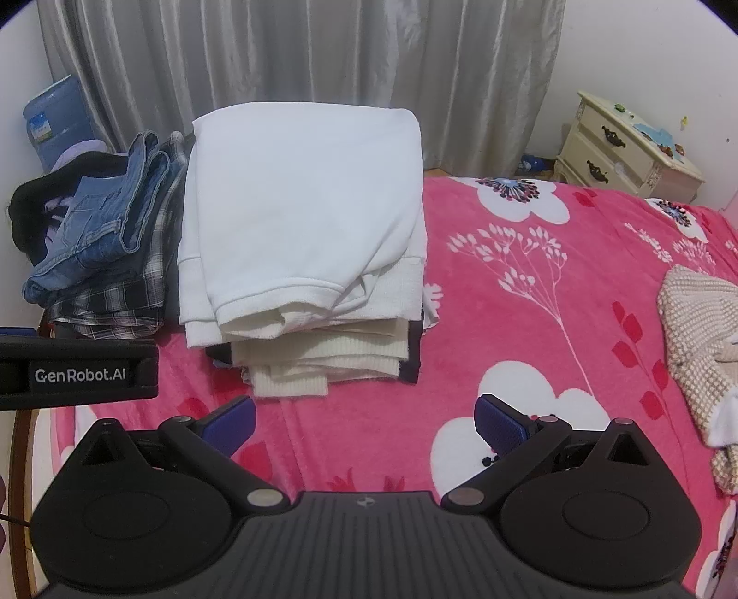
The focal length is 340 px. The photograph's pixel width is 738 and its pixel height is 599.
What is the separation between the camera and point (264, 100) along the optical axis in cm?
111.6

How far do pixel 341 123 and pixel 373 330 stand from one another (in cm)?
24.3

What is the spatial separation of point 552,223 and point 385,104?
3.061ft

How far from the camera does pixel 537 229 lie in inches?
20.55

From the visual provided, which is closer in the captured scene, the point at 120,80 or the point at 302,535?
the point at 302,535

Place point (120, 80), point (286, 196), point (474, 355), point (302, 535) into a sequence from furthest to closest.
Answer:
1. point (120, 80)
2. point (474, 355)
3. point (286, 196)
4. point (302, 535)

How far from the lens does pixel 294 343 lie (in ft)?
1.087

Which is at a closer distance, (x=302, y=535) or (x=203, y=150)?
(x=302, y=535)

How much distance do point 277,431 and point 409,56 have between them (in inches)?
50.63

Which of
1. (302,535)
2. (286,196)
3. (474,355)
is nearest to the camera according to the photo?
(302,535)

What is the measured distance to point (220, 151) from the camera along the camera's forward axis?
1.030 feet

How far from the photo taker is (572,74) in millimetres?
1079

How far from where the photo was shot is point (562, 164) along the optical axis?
134.5 cm

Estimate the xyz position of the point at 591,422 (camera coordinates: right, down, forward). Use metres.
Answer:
(0.279, 0.126, 0.347)

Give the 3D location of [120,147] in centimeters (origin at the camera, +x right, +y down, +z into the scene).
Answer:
(-98.5, -69.7, 103.1)

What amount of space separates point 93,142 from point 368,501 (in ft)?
3.485

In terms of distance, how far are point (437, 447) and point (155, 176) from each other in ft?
1.425

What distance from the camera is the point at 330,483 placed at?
0.316 m

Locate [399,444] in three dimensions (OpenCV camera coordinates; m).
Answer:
(0.036, 0.127, 0.337)

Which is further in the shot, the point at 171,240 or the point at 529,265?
the point at 529,265

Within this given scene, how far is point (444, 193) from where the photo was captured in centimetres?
54.0

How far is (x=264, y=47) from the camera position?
3.084ft

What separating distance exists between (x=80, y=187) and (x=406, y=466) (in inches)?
23.60
